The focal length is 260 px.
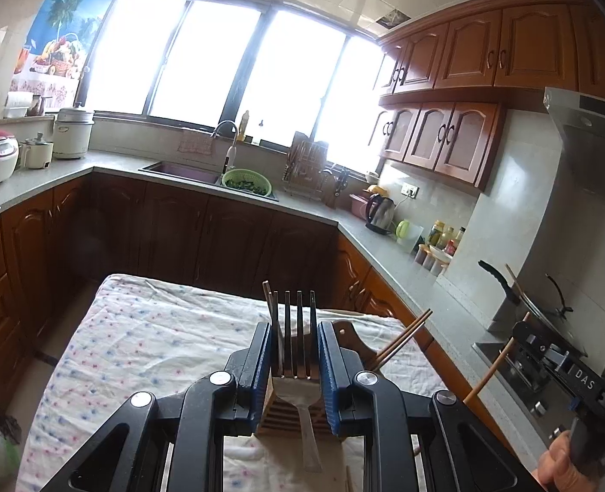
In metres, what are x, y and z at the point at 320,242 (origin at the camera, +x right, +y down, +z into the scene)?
(0.104, -0.017, 1.501)

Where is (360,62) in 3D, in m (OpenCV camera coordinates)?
(0.504, -1.548, 1.814)

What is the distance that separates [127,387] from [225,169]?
1527 millimetres

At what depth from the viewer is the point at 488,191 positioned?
0.902 m

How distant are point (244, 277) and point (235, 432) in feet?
4.862

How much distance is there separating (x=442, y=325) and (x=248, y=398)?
79.2 centimetres

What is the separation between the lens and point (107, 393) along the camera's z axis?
25.1 cm

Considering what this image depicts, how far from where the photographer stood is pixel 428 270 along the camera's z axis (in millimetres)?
1202

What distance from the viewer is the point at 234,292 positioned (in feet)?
5.007

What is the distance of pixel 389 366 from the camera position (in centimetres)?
53.3

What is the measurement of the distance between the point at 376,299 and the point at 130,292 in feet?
2.798

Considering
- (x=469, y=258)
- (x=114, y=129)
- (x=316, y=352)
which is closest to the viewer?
(x=316, y=352)

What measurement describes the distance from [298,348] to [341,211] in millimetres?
1775

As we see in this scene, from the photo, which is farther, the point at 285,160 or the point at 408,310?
the point at 285,160

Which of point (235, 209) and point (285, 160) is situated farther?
point (285, 160)

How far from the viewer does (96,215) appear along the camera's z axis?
3.740ft

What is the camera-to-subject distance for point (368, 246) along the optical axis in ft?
4.036

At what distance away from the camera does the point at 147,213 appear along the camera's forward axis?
1.227m

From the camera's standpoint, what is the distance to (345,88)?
1.890 meters

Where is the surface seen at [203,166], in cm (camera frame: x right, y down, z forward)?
(-67.7, -55.5, 169.4)

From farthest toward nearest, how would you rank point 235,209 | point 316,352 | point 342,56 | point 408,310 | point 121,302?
point 342,56
point 235,209
point 408,310
point 121,302
point 316,352

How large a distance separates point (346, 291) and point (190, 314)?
86.7 centimetres

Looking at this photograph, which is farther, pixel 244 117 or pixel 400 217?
pixel 400 217
